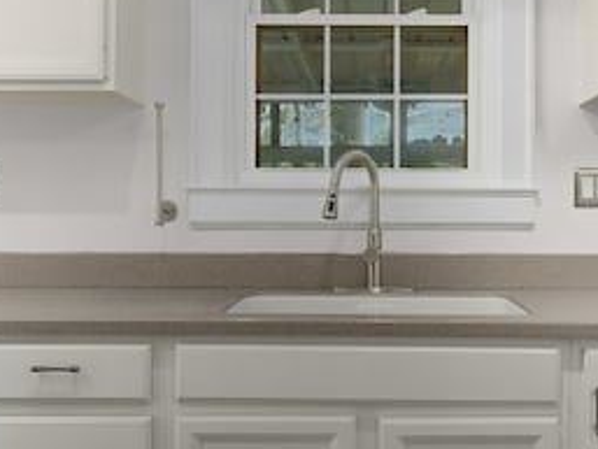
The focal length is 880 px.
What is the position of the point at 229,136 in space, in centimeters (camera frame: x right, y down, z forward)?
(-21, -28, 276)

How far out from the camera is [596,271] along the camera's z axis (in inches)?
106

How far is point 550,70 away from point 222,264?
1.19m

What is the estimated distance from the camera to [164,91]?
110 inches

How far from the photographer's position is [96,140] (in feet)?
9.24

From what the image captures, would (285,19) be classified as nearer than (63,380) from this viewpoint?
No

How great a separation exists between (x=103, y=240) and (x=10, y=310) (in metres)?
0.63

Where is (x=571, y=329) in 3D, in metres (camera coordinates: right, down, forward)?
(0.63, 0.24, 2.00)

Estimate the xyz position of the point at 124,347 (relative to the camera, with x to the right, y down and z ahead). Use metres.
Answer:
(-0.40, 0.29, 2.09)

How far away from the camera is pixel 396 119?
278 centimetres

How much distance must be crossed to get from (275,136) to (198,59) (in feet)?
1.10

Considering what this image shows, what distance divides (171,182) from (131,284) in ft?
1.12

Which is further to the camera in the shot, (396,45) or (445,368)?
(396,45)

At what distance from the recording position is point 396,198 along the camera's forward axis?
8.96 ft

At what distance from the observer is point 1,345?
2.10 meters

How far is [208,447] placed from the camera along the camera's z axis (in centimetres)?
208

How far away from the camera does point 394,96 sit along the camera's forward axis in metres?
2.78

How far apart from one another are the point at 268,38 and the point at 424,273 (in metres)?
0.89

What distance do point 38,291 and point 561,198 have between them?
1623 millimetres

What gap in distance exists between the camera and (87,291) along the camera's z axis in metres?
2.70

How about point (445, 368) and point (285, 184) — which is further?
point (285, 184)
